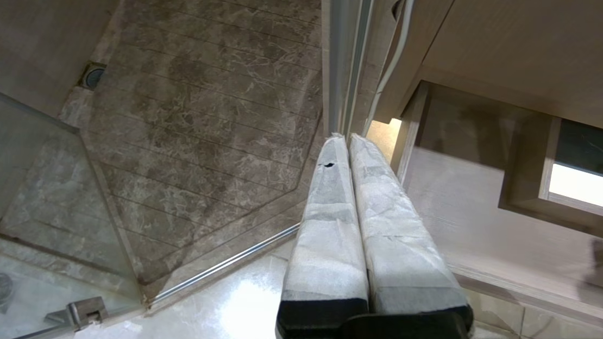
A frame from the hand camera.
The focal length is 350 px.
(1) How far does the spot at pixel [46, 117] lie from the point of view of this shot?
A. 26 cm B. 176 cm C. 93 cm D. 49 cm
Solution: C.
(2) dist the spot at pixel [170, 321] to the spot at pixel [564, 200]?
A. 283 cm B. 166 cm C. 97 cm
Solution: C.
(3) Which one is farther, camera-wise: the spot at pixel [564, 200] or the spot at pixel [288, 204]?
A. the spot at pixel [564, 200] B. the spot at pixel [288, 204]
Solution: B.
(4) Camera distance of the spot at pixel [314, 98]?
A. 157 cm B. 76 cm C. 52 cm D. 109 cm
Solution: D.
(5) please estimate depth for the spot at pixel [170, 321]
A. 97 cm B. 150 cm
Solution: A.
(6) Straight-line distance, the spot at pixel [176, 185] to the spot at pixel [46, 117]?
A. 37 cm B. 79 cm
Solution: A.
